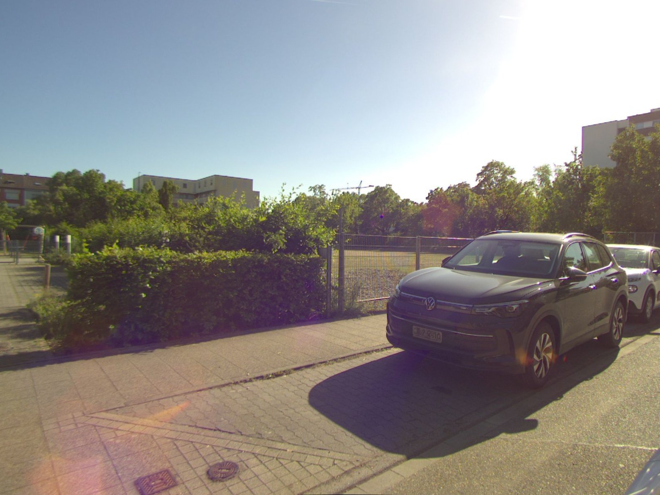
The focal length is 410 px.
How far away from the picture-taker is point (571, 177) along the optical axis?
166ft

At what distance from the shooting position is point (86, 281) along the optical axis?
548cm

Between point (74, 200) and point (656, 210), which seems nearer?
point (656, 210)

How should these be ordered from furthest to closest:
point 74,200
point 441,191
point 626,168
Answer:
point 441,191
point 74,200
point 626,168

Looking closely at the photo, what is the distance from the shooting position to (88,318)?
5391 millimetres

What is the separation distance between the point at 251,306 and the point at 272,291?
1.31 ft

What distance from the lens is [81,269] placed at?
201 inches

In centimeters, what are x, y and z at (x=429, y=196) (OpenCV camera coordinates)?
(1645, -820, 6707)

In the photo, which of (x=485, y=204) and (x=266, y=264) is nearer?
(x=266, y=264)

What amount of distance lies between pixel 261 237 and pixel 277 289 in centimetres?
111

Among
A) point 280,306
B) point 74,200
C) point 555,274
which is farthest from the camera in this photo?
point 74,200

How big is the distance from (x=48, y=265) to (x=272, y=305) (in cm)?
2322

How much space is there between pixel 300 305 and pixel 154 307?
2.39 meters

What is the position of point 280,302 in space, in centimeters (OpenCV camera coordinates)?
(-86, 91, 718)

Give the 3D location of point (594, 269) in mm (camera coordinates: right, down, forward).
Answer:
(3514, 285, 5299)

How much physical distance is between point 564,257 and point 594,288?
26.5 inches

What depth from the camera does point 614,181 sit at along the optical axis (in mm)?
26224

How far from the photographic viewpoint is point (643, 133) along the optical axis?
996 inches

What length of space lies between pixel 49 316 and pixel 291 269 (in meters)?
3.72

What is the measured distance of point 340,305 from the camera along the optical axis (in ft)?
25.4

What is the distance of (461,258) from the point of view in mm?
5839

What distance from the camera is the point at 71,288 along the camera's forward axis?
502 centimetres

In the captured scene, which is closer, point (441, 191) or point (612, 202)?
point (612, 202)
